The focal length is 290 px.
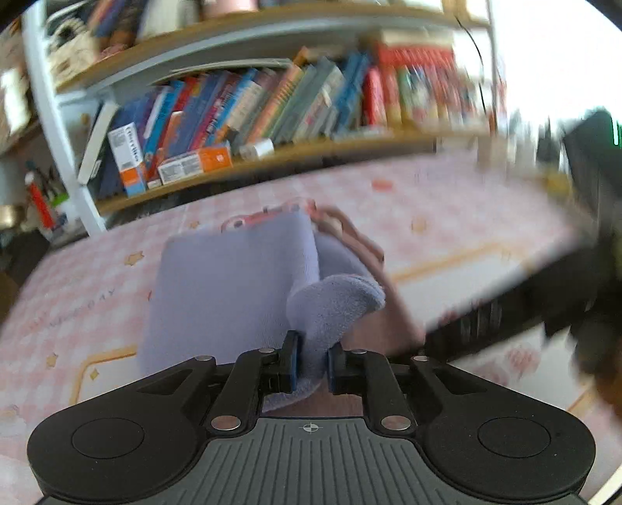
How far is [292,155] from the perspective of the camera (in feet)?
1.71

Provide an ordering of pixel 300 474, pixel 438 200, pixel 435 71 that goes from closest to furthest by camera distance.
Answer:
pixel 300 474
pixel 438 200
pixel 435 71

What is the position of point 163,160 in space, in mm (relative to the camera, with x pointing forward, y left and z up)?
(513, 305, 223)

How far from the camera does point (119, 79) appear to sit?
16.55 inches

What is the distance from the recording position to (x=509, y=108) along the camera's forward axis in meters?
0.49

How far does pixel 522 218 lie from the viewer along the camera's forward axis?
1.066ft

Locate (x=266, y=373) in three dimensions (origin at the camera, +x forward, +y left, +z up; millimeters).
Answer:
(91, 15, -34)

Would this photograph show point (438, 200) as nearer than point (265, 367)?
No

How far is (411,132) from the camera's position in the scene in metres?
0.54

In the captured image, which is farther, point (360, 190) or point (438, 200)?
point (360, 190)

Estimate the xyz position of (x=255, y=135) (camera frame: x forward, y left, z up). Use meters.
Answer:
(0.537, 0.113, 0.269)

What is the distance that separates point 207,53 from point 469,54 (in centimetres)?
63.0

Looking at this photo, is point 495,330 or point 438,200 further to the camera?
point 438,200

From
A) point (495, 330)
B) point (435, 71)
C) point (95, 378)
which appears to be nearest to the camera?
point (495, 330)

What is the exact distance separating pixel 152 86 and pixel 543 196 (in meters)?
0.75

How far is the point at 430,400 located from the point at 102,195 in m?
0.70

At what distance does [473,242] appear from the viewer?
298 millimetres

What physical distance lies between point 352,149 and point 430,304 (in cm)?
39.6

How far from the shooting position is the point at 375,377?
8.2 cm

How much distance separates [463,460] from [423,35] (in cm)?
71.3

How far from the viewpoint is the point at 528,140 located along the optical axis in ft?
1.23

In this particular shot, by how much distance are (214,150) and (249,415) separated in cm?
52.5

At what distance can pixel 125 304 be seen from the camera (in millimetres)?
299
